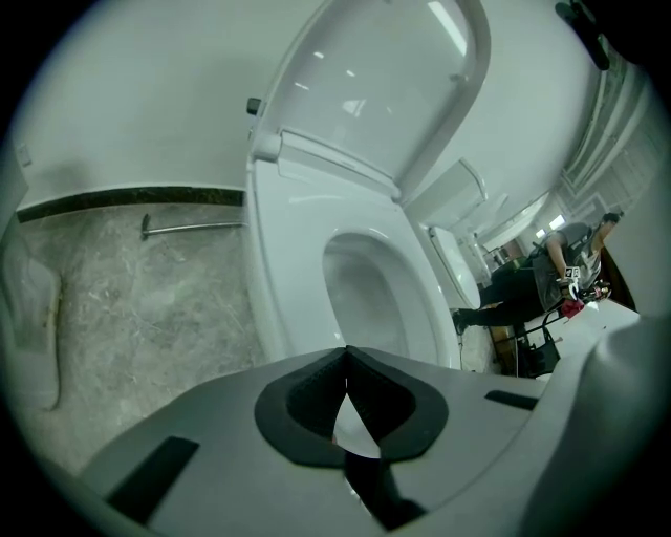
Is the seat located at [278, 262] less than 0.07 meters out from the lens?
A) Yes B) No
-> B) No
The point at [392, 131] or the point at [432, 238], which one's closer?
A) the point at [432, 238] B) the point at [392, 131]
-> B) the point at [392, 131]
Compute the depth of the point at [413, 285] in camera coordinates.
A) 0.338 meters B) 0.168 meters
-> A) 0.338 meters
